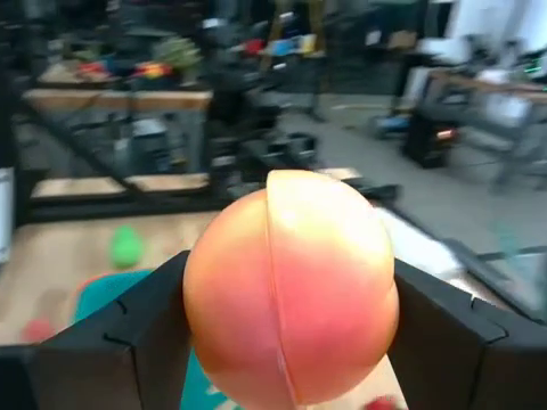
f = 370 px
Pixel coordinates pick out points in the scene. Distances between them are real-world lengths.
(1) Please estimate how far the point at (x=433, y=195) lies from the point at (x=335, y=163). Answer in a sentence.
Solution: The real-world distance between the point at (x=433, y=195) and the point at (x=335, y=163) is approximately 0.91 m.
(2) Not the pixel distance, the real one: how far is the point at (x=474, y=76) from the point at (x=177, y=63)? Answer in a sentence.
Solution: The distance separating the point at (x=474, y=76) and the point at (x=177, y=63) is roughly 2.90 m.
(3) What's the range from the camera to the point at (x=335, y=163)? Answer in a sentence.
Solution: Along the camera's viewing axis, the point at (x=335, y=163) is 3.57 m out.
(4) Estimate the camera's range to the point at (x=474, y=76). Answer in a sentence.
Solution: The camera sees the point at (x=474, y=76) at a depth of 3.51 m.
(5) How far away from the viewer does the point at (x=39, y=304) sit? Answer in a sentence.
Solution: The camera is separated from the point at (x=39, y=304) by 0.48 m.
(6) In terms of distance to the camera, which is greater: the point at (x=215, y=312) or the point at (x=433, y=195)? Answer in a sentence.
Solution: Of the point at (x=215, y=312) and the point at (x=433, y=195), the one farther from the camera is the point at (x=433, y=195).
